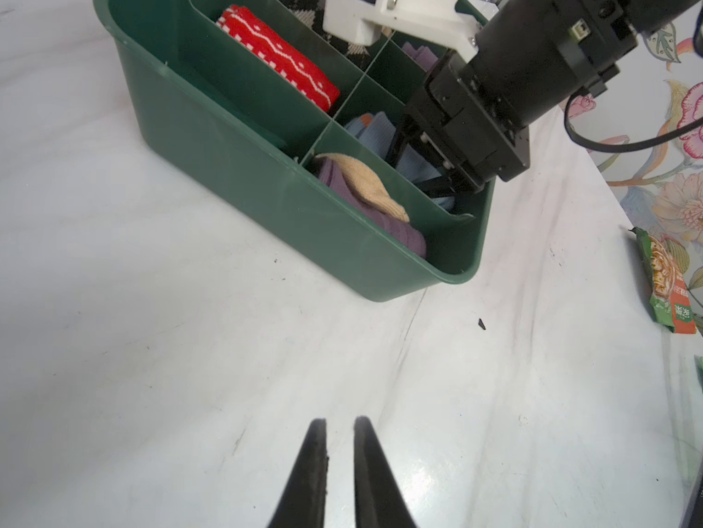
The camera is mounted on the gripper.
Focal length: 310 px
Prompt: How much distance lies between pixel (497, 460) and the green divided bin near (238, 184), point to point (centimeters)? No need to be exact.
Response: My estimate is 27 cm.

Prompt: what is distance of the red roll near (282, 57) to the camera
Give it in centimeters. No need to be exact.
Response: The camera is 21 cm from the red roll near (282, 57).

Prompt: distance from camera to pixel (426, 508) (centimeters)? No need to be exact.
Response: About 21 cm.

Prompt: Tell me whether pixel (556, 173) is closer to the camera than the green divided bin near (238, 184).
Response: no

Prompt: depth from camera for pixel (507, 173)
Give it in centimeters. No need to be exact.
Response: I'd say 18 cm.

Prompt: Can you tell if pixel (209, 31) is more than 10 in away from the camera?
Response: no

